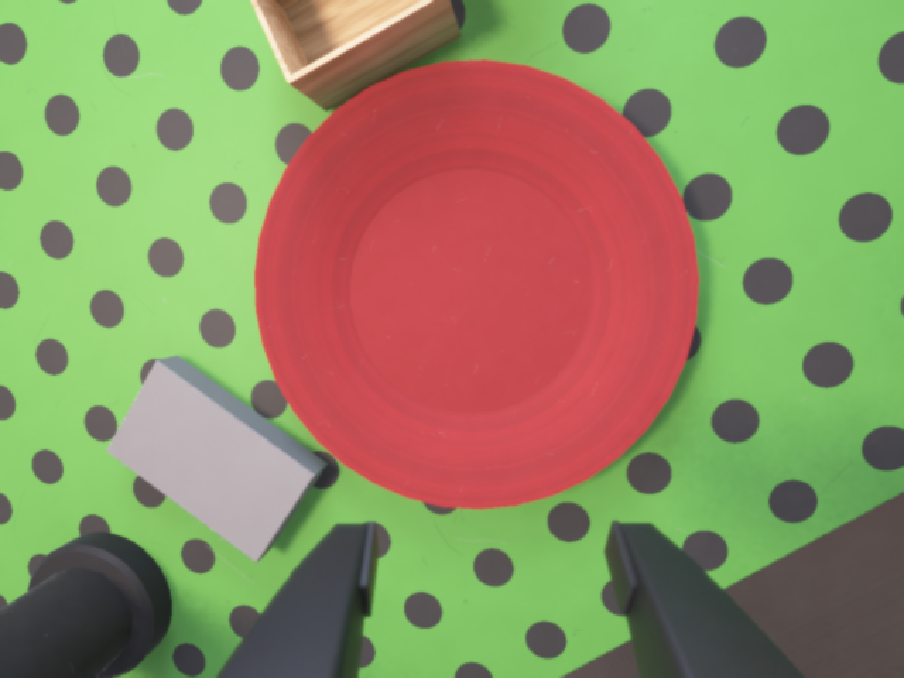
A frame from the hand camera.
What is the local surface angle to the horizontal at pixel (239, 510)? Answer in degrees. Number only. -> 0
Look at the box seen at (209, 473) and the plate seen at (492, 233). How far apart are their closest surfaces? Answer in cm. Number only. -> 1.6
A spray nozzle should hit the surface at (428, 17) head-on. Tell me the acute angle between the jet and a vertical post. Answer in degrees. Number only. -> 90
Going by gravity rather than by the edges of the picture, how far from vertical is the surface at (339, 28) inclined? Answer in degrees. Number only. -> 90
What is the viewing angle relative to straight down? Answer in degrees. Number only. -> 11
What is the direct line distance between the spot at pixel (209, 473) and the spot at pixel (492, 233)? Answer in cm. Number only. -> 21.0
